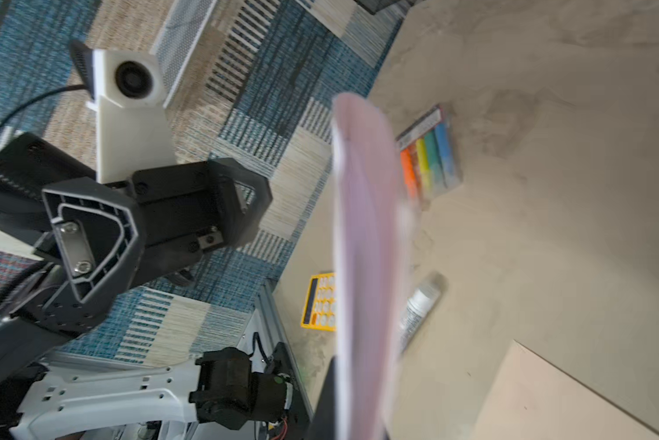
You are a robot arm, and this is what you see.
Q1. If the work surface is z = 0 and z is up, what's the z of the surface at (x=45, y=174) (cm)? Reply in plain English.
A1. It's 36 cm up.

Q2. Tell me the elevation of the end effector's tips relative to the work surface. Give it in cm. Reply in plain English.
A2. I'd estimate 22 cm.

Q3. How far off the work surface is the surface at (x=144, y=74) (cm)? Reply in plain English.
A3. Its height is 32 cm.

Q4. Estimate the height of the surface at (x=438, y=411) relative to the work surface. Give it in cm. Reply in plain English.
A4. It's 0 cm up.

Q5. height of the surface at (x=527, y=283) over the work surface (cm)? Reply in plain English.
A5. Its height is 0 cm.

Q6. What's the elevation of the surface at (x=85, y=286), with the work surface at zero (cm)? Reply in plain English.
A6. Its height is 30 cm.

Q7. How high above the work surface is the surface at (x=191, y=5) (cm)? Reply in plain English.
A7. It's 37 cm up.

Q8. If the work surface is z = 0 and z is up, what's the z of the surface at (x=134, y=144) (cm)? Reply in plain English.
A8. It's 31 cm up.

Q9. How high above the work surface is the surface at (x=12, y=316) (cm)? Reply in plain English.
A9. Its height is 35 cm.

